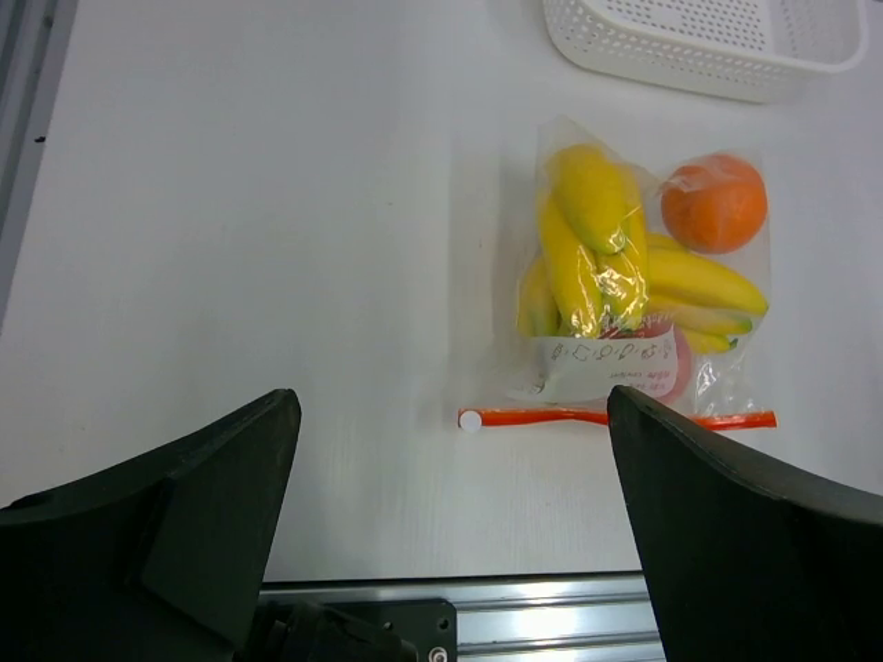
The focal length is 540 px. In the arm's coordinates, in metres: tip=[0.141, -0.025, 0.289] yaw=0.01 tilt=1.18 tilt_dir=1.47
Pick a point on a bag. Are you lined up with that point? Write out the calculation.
Bag: pixel (642, 288)
Spot straight below the gripper: (361, 459)
Error right in the picture ≈ 0.168 m
Error up in the picture ≈ 0.105 m
Picture right, in the arm's axes = (cos(yaw), sin(yaw)) = (cos(0.01), sin(0.01)) = (1.000, 0.010)
Picture up, in the arm's axes = (-sin(yaw), cos(yaw)) = (-0.010, 1.000)
Move = error right × picture right + error up × picture up = 0.168 × (1.000, 0.010) + 0.105 × (-0.010, 1.000) = (0.167, 0.107) m
Target = tip + move = (0.141, -0.025) + (0.167, 0.107) = (0.308, 0.082) m
Length of the move = √(0.167² + 0.107²) = 0.198 m
Lined up (within 0.02 m)? 0.198 ≥ 0.02, so no
